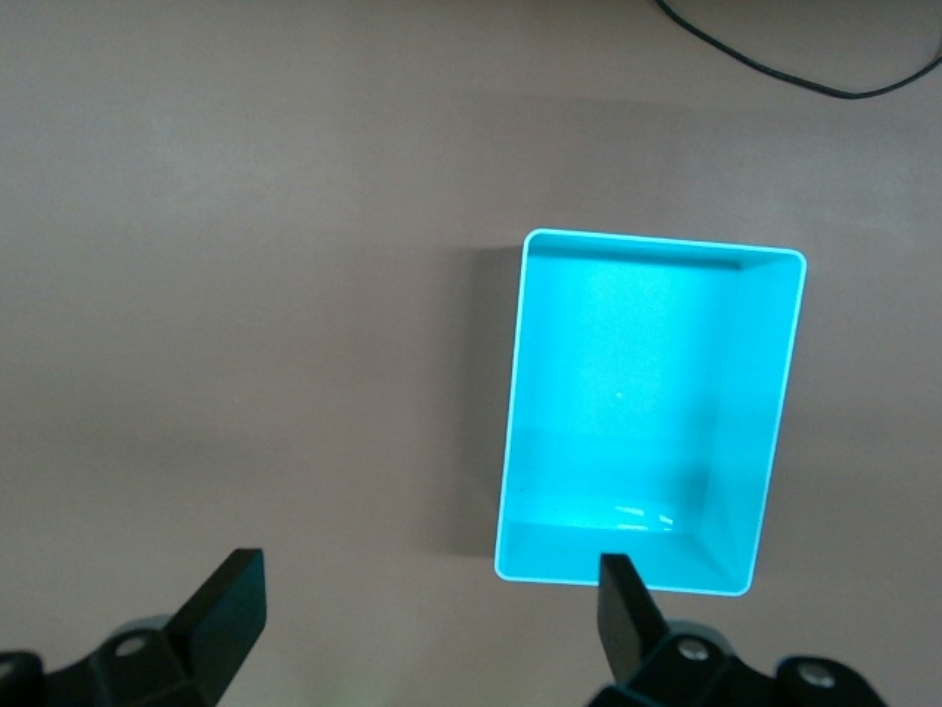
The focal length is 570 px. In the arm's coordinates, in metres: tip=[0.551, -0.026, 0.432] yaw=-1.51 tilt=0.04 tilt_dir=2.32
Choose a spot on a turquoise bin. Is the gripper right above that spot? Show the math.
Turquoise bin: pixel (652, 352)
Going straight down, the gripper lands at: (472, 358)
Offset right in the image ≈ 0.178 m
Offset up in the image ≈ 0.003 m
Image right, in the arm's axes = (cos(yaw), sin(yaw)) = (cos(-1.51), sin(-1.51)) = (0.061, -0.998)
Image up, in the arm's axes = (-sin(yaw), cos(yaw)) = (0.998, 0.061)
Move = offset right * image right + offset up * image up = 0.178 * (0.061, -0.998) + 0.003 * (0.998, 0.061) = (0.014, -0.177) m
New position = tip + move = (0.551, -0.026) + (0.014, -0.177) = (0.565, -0.203) m
Distance to move = sqrt(0.014^2 + (-0.177)^2) = 0.178 m
Lined up (within 0.02 m)? 0.178 >= 0.02, so no
